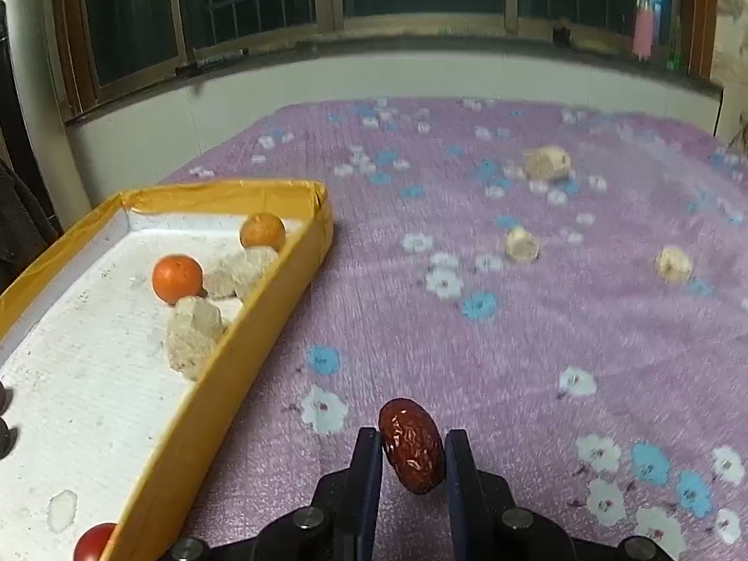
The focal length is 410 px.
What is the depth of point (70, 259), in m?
0.242
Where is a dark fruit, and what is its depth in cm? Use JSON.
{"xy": [407, 429], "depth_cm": 11.3}
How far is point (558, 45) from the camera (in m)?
0.947
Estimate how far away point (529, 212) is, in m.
0.302
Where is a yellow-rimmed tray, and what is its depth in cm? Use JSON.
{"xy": [118, 432], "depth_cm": 15.9}
